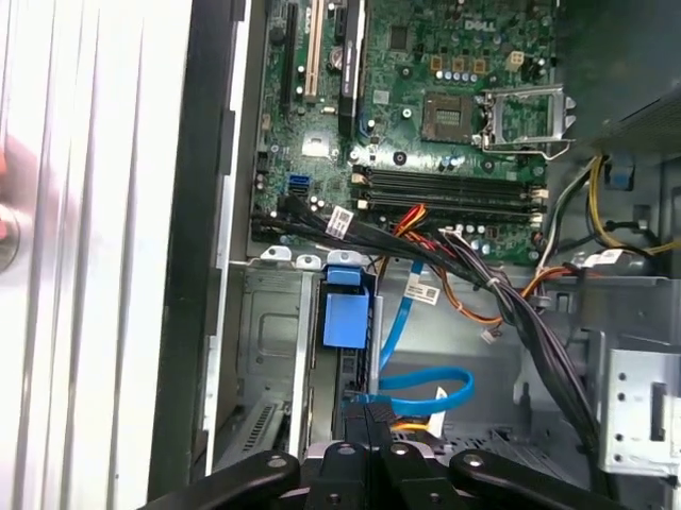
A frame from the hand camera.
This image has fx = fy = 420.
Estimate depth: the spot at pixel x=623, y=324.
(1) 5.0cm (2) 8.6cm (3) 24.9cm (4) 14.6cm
(3) 24.9cm
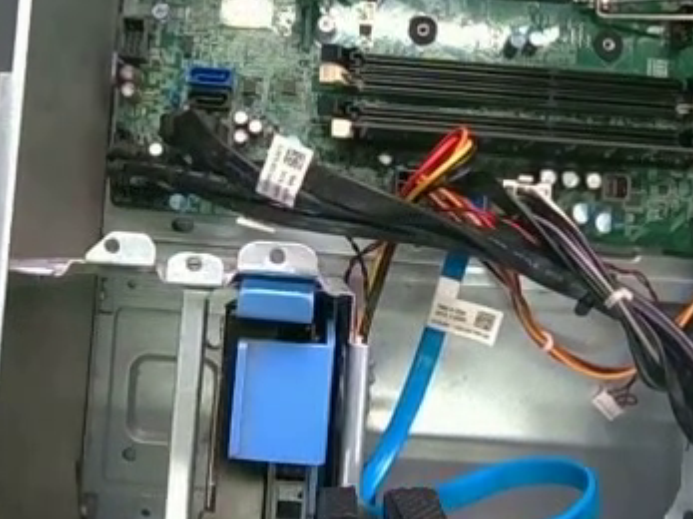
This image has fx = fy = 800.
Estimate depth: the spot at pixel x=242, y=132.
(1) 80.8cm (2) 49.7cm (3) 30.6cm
(3) 30.6cm
